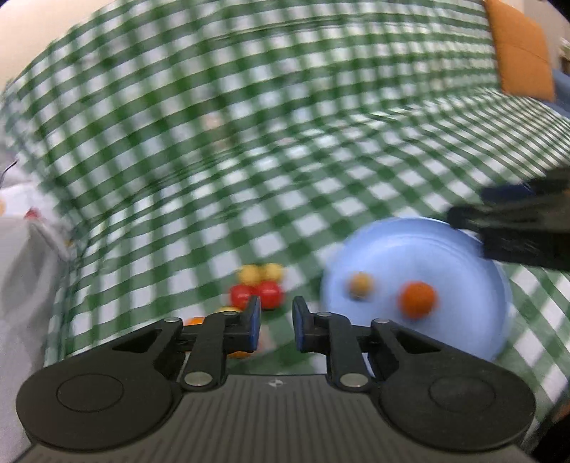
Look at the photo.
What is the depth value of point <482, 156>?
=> 0.381 m.
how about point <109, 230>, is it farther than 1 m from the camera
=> Nope.
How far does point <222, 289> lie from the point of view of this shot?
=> 0.316 m.
